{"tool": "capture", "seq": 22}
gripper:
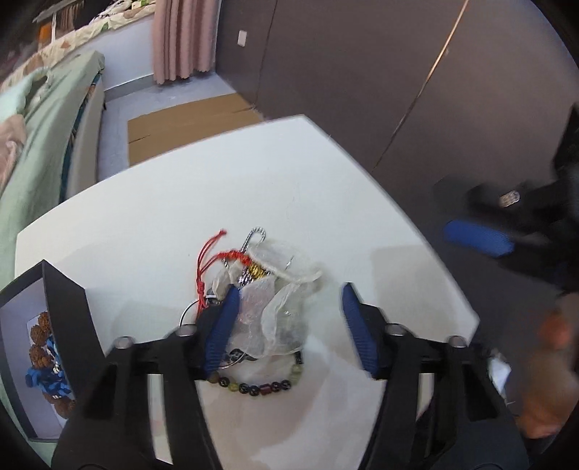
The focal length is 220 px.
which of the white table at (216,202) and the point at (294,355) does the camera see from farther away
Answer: white table at (216,202)
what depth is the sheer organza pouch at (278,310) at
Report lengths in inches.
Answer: 6
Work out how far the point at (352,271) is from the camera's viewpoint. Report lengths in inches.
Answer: 7
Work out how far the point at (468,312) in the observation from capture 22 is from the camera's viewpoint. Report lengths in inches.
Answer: 7
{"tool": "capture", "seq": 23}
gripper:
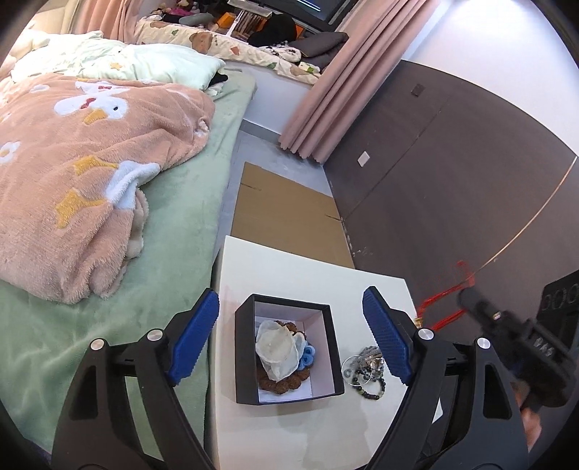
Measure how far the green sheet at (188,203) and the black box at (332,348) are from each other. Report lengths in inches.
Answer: 12
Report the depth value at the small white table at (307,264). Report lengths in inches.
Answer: 15
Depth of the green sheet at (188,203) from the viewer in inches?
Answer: 13
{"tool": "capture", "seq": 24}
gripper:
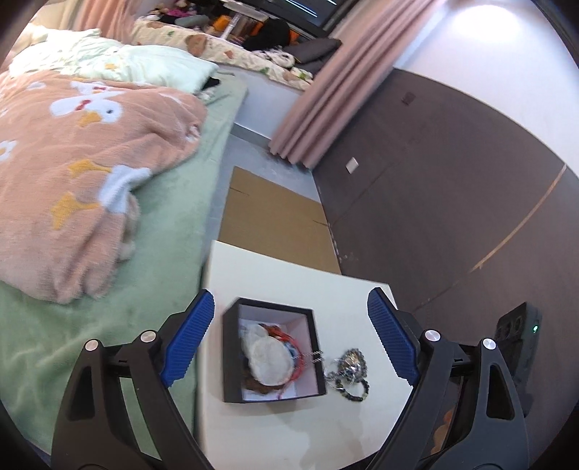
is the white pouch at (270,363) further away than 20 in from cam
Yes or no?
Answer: No
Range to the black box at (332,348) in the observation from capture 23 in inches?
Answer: 9
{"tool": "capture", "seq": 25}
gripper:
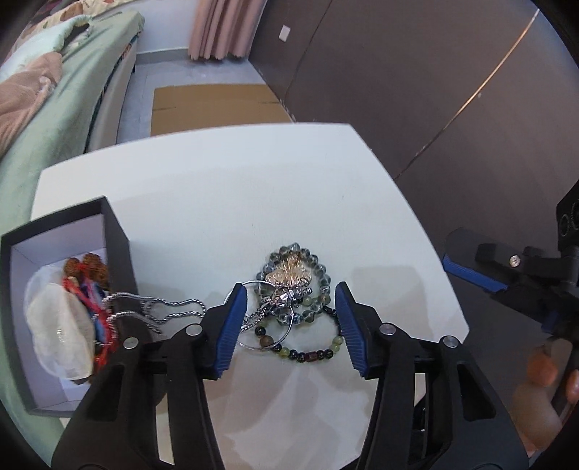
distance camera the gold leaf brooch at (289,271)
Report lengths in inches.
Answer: 7
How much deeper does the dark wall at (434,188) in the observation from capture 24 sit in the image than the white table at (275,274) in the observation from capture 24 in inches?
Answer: 19
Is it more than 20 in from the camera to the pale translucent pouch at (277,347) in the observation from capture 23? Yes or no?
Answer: No
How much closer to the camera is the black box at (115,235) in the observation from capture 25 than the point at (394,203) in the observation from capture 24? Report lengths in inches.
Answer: 36
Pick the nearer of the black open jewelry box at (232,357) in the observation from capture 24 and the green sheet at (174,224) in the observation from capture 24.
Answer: black open jewelry box
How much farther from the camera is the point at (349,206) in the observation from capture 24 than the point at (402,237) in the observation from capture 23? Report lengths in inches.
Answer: 15
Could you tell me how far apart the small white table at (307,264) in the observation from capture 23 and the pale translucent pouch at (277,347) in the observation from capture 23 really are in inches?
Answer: 7
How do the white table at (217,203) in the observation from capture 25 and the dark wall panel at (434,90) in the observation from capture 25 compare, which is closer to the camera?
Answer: white table
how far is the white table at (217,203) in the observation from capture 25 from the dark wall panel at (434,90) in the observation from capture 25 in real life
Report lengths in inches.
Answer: 26
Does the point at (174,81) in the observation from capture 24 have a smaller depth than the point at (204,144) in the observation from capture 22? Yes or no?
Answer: No
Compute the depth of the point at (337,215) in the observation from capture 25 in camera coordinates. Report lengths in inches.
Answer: 9
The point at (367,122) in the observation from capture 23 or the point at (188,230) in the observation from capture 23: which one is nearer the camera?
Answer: point at (188,230) in the observation from capture 23
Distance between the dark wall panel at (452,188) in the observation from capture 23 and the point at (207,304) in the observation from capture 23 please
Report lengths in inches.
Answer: 40
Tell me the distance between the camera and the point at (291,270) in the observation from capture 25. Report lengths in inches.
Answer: 7
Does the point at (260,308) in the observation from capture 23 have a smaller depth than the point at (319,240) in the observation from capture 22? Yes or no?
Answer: No
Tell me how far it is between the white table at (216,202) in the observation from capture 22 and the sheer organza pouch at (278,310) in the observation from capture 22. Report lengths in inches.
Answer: 5
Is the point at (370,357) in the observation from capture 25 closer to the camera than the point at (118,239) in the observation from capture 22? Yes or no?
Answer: Yes
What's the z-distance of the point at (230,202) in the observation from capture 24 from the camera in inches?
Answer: 44
